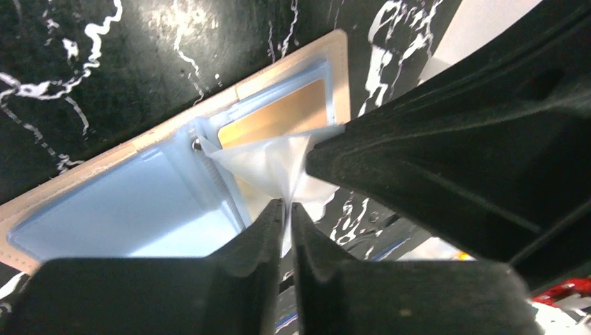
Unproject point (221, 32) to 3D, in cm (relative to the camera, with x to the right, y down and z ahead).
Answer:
(-2.4, -4.9, 10.6)

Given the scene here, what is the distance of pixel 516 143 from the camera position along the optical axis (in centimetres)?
8.4

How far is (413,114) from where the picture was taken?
0.312 ft

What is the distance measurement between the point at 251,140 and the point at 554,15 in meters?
0.109

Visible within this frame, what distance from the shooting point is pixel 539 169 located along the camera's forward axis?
8.6 cm

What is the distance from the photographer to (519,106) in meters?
0.071

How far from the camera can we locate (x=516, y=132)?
0.082 meters

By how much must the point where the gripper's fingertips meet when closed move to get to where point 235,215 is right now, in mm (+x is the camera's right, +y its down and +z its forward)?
(-27, 6, 13)

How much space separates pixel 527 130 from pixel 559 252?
0.114ft

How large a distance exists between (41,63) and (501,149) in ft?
0.434

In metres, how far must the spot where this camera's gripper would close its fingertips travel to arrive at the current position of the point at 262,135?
0.037

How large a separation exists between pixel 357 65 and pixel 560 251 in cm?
11.4

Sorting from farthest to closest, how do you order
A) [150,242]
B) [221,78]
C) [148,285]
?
1. [150,242]
2. [221,78]
3. [148,285]

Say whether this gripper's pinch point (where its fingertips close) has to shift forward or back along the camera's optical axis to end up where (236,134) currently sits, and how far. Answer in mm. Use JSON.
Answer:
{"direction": "back", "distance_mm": 18}

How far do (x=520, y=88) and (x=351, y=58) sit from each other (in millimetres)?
89

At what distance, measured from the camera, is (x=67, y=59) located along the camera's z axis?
8.5cm

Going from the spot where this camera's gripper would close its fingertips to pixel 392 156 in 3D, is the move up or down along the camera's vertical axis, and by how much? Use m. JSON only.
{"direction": "up", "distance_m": 0.023}

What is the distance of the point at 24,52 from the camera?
79 mm

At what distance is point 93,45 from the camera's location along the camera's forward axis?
0.283ft

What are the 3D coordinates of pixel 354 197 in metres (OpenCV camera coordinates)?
(0.053, 0.022, 0.247)

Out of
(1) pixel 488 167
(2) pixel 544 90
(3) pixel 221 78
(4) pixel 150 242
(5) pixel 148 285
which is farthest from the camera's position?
(4) pixel 150 242

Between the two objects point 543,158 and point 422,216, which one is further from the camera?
point 422,216

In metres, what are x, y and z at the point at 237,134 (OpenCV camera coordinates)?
(-0.023, -0.016, 0.132)

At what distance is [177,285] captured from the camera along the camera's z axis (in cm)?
3.9

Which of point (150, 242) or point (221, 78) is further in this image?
point (150, 242)

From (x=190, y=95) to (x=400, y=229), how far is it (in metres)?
0.339

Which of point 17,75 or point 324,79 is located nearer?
point 17,75
